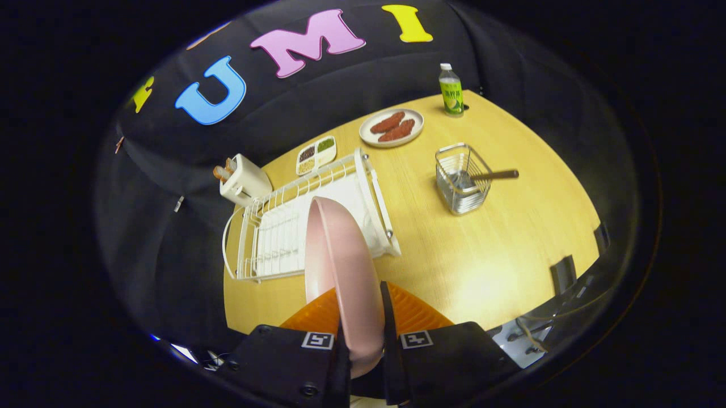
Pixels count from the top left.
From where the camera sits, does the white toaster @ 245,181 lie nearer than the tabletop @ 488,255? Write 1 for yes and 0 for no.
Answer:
0
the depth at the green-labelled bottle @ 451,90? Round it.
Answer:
36 centimeters
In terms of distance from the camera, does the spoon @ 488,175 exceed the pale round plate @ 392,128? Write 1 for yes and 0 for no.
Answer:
0
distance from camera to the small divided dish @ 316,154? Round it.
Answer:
58 centimeters
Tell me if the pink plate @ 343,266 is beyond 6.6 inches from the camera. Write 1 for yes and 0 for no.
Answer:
0
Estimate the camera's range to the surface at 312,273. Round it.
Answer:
23 centimeters
